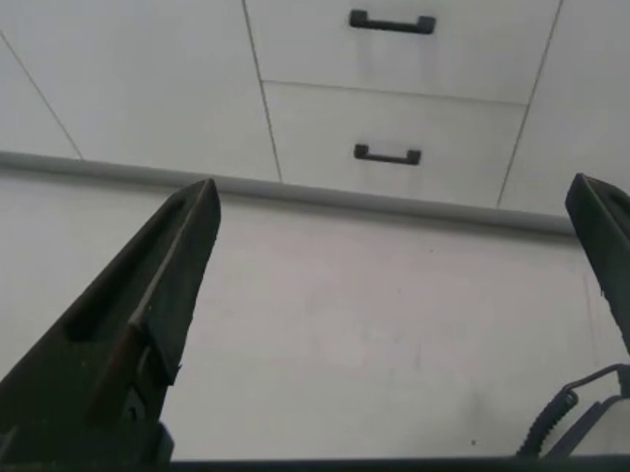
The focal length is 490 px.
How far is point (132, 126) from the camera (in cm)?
79.9
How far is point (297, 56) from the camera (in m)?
0.64
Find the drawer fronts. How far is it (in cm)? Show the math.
Location: (392, 85)
Opposite edges: (253, 24), (547, 24)
Span in the image = 547 - 253 = 294 px
Actual span ≈ 35.7 cm
Distance = focal length × actual span / span in the image = 490 × 35.7 / 294 = 59.5 cm
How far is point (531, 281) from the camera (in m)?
0.85
